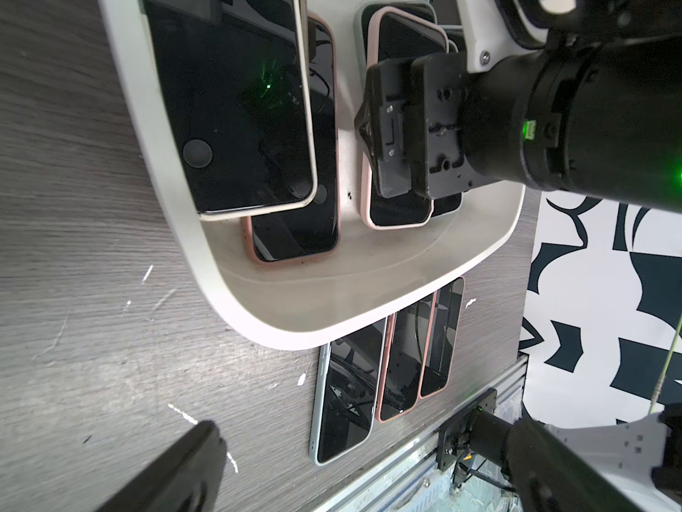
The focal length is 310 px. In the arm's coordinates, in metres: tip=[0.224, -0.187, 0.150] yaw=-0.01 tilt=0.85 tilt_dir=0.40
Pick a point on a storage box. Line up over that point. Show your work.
Storage box: at (274, 328)
Going straight down, the gripper lands at: (198, 326)
Gap right in the picture ≈ 0.004 m
Gap up in the picture ≈ 0.019 m
Picture right, in the arm's axes = (cos(yaw), sin(yaw)) = (cos(-0.01), sin(-0.01)) = (1.000, -0.010)
Picture up, in the arm's axes = (-sin(yaw), cos(yaw)) = (0.010, 1.000)
Move = gap right × picture right + gap up × picture up = 0.004 × (1.000, -0.010) + 0.019 × (0.010, 1.000) = (0.004, 0.019) m
New position = tip + move = (0.224, -0.187) + (0.004, 0.019) = (0.228, -0.168) m
Length of the move = √(0.004² + 0.019²) = 0.019 m
Already lined up (within 0.02 m)? 0.019 < 0.02, so yes
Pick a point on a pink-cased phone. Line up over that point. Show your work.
Pink-cased phone: at (394, 210)
Going straight down, the gripper lands at: (198, 326)
Gap right in the picture ≈ 0.155 m
Gap up in the picture ≈ 0.066 m
Picture right, in the arm's axes = (cos(yaw), sin(yaw)) = (cos(-0.01), sin(-0.01)) = (1.000, -0.010)
Picture up, in the arm's axes = (-sin(yaw), cos(yaw)) = (0.010, 1.000)
Move = gap right × picture right + gap up × picture up = 0.155 × (1.000, -0.010) + 0.066 × (0.010, 1.000) = (0.156, 0.064) m
New position = tip + move = (0.224, -0.187) + (0.156, 0.064) = (0.380, -0.123) m
Length of the move = √(0.156² + 0.064²) = 0.169 m
Already lined up (within 0.02 m)? 0.169 ≥ 0.02, so no
